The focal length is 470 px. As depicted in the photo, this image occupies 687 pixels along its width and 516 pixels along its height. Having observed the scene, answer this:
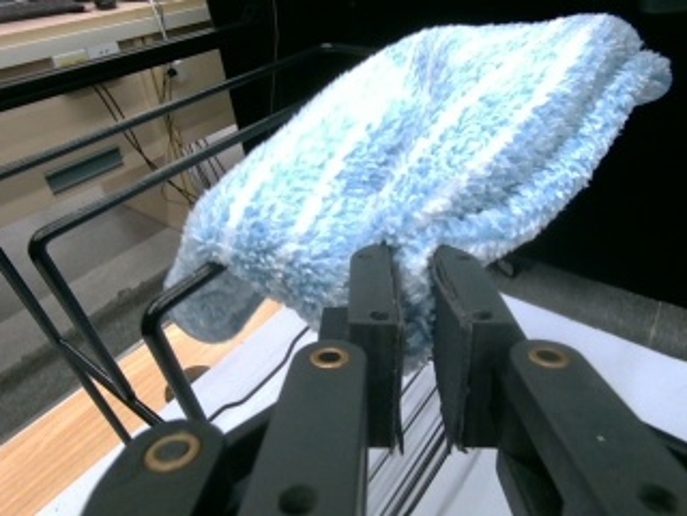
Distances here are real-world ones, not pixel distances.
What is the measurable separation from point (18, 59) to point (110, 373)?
4.054 ft

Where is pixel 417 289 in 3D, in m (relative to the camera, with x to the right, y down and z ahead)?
(0.015, 0.006, 0.096)

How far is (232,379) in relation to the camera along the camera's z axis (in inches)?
16.21

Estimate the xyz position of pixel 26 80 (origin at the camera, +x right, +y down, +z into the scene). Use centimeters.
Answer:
(-56.7, -31.8, 85.1)

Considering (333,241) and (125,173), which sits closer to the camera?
(333,241)

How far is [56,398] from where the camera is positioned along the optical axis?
117.0cm

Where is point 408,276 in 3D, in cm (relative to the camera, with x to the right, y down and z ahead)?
(1.4, 0.4, 9.7)

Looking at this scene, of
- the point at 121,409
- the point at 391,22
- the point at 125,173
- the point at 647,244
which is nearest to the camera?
the point at 121,409

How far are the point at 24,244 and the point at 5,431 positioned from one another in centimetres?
81.6

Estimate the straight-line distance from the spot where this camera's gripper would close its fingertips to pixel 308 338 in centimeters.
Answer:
34.2

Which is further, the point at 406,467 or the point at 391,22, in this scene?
the point at 391,22

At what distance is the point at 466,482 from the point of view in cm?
32.7

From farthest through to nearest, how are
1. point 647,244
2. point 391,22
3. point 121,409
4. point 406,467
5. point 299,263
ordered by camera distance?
point 391,22 → point 647,244 → point 121,409 → point 406,467 → point 299,263

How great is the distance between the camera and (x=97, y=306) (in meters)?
1.421

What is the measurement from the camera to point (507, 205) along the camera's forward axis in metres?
0.106

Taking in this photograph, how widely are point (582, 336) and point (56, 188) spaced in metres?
1.344

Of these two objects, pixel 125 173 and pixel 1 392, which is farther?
pixel 125 173

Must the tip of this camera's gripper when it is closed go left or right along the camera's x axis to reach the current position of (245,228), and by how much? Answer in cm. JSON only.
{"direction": "left", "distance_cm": 3.4}

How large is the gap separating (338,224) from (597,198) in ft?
3.606

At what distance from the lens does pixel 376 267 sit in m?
0.089

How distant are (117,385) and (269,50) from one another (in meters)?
1.258

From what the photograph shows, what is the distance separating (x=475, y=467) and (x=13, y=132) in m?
1.305

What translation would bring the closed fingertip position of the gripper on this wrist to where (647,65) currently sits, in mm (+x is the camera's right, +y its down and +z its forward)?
(67, -59, 7)

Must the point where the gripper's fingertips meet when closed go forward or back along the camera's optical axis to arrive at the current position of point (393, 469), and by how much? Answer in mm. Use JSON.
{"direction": "forward", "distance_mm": 226}

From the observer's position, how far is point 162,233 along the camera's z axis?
1.721 meters

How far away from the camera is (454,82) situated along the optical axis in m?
0.124

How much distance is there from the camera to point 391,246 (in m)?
0.099
